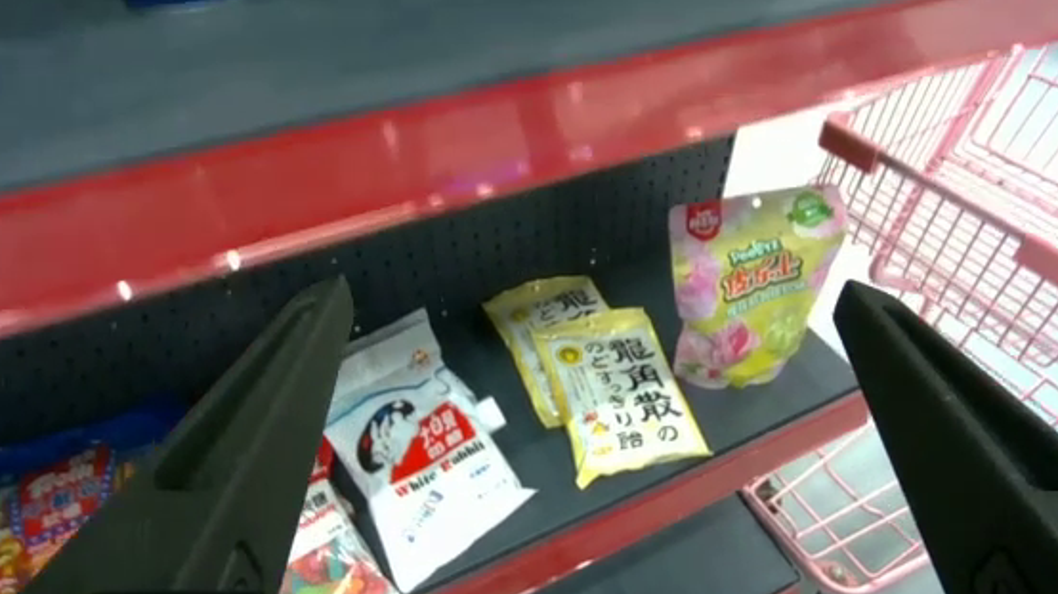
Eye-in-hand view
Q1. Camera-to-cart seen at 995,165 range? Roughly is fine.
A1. around 0.78 meters

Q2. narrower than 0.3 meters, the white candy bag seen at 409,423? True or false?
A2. true

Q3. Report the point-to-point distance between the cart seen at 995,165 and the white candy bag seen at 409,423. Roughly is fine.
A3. around 0.78 meters

